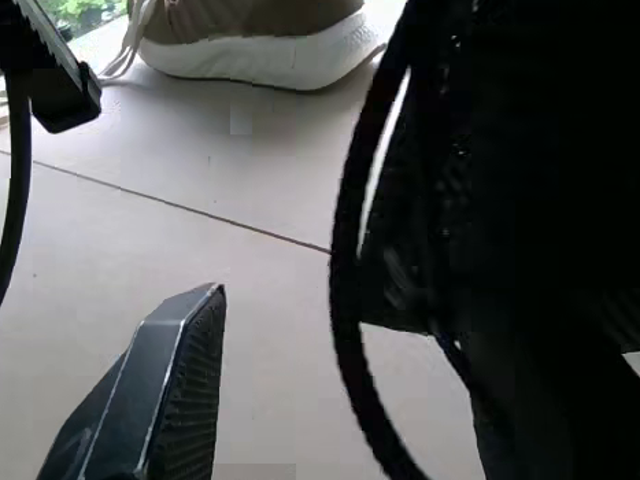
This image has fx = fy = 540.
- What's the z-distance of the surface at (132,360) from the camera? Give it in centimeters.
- 6.9 cm.
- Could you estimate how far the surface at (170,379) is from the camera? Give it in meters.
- 0.066 m.
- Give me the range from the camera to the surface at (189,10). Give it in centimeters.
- 43.3 cm.
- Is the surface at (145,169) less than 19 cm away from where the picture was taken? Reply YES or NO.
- NO.
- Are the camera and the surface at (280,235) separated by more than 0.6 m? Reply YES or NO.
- NO.
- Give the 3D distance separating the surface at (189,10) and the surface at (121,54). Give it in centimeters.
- 10.3 cm.
